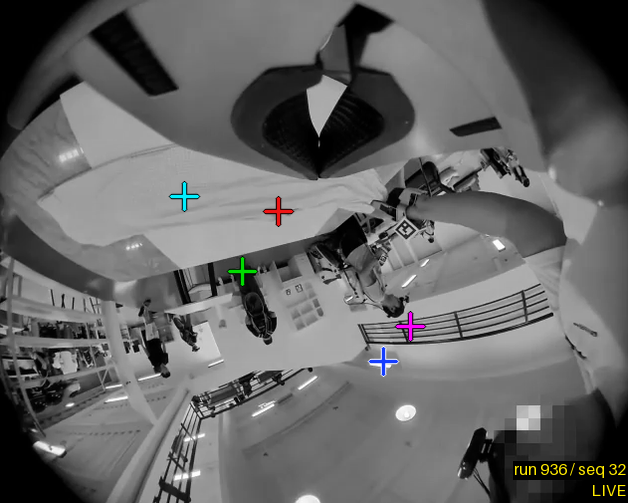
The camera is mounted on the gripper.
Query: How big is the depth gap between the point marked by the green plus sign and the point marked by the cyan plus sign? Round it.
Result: Just about 2.8 meters.
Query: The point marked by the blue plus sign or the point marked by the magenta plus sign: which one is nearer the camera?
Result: The point marked by the magenta plus sign is closest.
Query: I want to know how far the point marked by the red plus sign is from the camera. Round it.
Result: Roughly 0.5 meters from the viewpoint.
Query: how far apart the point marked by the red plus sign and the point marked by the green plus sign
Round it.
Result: Close to 3.0 meters.
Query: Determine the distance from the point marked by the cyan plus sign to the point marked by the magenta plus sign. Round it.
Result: I'd say 4.8 meters.
